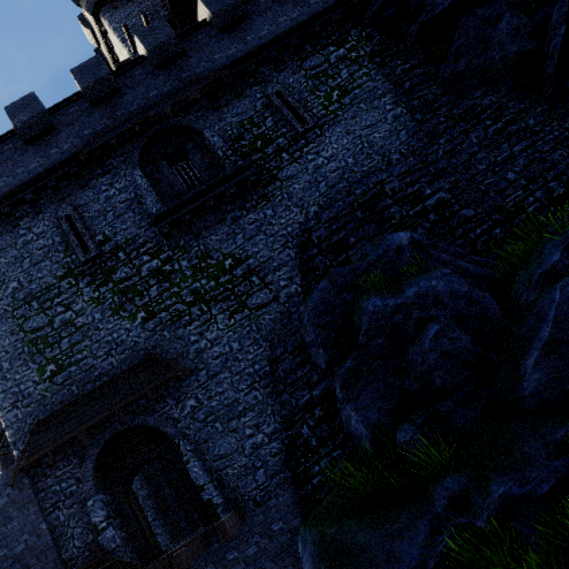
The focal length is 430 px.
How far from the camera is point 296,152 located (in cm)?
1660

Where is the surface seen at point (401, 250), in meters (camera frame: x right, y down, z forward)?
(3.03, -0.82, 11.98)

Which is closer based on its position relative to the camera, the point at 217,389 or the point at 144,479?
the point at 217,389

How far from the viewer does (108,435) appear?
12.5 meters

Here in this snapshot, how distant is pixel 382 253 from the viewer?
1205 cm

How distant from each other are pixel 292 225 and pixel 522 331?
8.37 meters

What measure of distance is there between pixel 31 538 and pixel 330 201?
14.5 m

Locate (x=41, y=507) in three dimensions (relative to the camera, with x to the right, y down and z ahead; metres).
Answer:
(-7.46, 6.84, 11.82)

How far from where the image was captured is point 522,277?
10583 mm

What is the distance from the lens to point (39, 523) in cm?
1154

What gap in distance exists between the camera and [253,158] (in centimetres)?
1656

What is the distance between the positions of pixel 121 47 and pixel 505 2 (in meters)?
21.1

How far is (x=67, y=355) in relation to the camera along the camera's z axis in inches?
539

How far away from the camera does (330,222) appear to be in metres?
15.1

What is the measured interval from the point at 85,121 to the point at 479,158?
47.6ft

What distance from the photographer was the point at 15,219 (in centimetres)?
1573

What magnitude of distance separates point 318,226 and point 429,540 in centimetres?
1031

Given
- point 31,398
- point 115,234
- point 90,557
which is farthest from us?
point 115,234

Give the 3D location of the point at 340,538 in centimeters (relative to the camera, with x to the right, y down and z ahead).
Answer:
(106, 482, 784)

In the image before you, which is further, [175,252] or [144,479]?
[144,479]

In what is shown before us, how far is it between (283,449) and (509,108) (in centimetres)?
1371

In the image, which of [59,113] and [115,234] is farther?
[59,113]

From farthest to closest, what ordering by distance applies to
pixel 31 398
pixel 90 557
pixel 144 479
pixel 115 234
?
pixel 144 479 > pixel 115 234 > pixel 31 398 > pixel 90 557
